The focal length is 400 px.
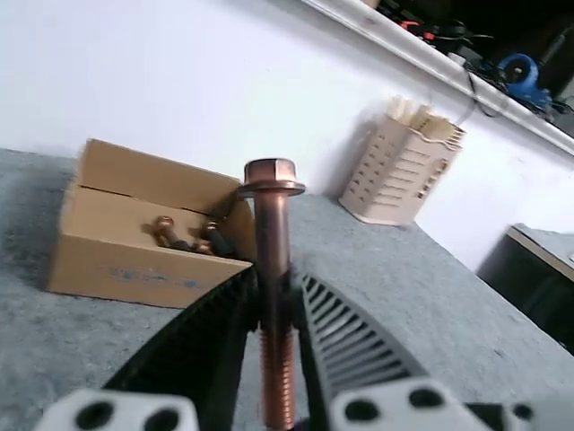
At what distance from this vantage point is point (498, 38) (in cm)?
85.8

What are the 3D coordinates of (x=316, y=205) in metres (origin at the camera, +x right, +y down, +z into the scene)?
(0.045, -0.016, 0.620)

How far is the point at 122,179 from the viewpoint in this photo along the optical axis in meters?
0.395

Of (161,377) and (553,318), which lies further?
(553,318)

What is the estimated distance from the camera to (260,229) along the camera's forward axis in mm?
118

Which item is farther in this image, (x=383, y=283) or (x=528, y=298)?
(x=528, y=298)

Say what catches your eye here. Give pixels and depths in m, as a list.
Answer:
- beige slatted holder (399, 171): 0.613 m
- box (98, 259): 0.268 m
- copper bolt (273, 279): 0.116 m

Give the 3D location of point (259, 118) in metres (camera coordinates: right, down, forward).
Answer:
(-0.036, -0.126, 0.528)

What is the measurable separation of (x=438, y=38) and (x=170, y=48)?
0.439 meters

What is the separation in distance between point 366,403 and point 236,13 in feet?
1.481

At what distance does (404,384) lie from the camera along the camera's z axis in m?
0.075

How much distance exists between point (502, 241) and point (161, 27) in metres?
1.066

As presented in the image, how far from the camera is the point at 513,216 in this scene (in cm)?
108.7

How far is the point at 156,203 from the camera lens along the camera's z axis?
419mm

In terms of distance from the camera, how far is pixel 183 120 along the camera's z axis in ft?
1.558

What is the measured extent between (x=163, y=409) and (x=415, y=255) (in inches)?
23.13

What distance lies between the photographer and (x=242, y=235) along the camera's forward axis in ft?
1.291

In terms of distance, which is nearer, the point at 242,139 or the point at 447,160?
the point at 242,139
